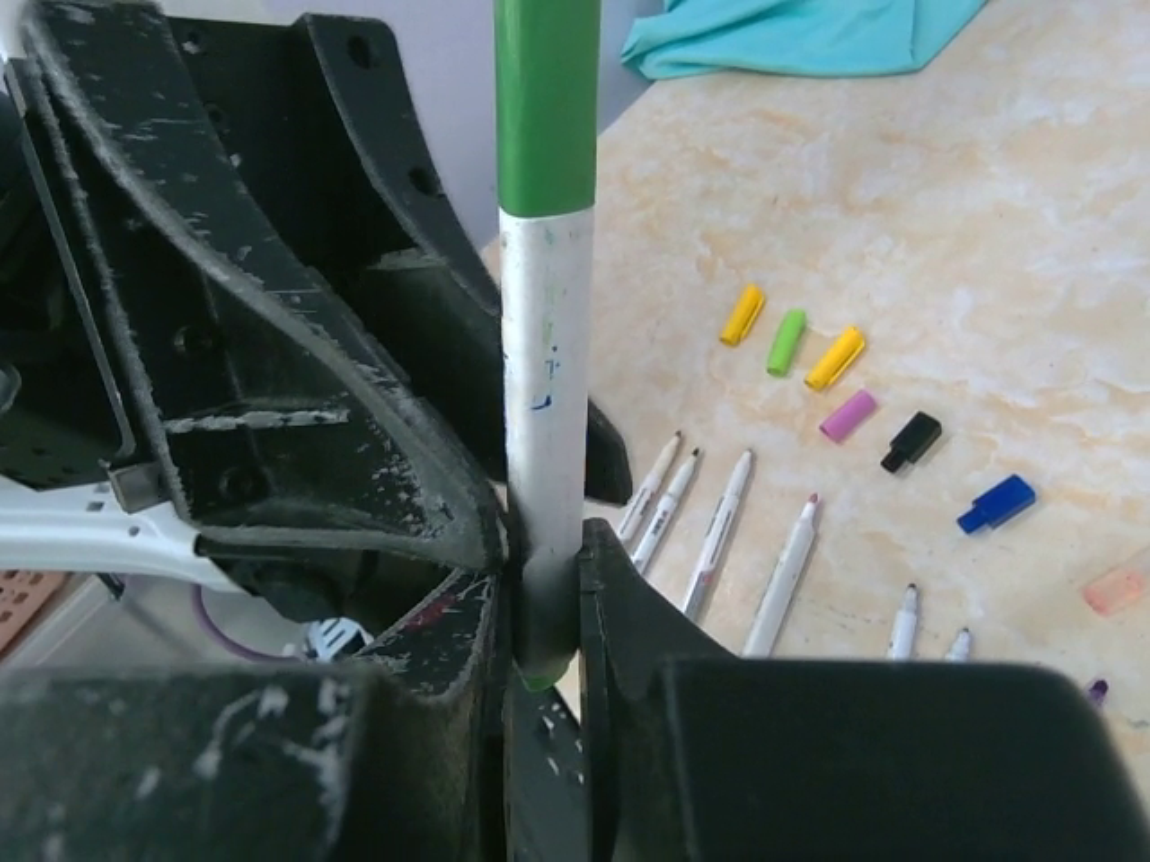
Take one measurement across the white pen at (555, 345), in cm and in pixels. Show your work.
True size ≈ 1.2 cm
Edges: (502, 345), (588, 345)
Size in the image = 588 - 502 = 86 px
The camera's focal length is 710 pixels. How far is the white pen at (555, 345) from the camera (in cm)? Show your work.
Depth = focal length · true size / size in the image = 710 · 1.2 / 86 = 9.9 cm
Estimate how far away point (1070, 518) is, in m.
0.311
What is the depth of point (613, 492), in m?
0.123
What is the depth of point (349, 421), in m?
0.118
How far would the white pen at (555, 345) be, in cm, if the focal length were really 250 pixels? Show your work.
Depth = focal length · true size / size in the image = 250 · 1.2 / 86 = 3.5 cm
